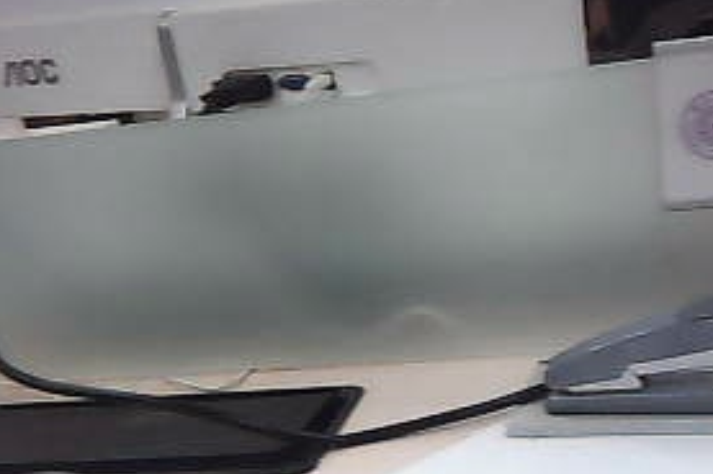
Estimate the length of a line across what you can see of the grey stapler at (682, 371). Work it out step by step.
Real size: about 5.2 cm
Edge pixels: (682, 310), (682, 413)
Apparent size = 413 - 310 = 103 px
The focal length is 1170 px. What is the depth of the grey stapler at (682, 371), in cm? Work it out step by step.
Distance from the camera = focal length * real size / apparent size = 1170 * 5.2 / 103 = 59.1 cm
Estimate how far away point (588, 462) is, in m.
0.567
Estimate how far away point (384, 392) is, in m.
0.696
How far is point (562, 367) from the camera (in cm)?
61.2
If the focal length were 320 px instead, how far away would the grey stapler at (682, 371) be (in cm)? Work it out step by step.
Distance from the camera = focal length * real size / apparent size = 320 * 5.2 / 103 = 16.2 cm
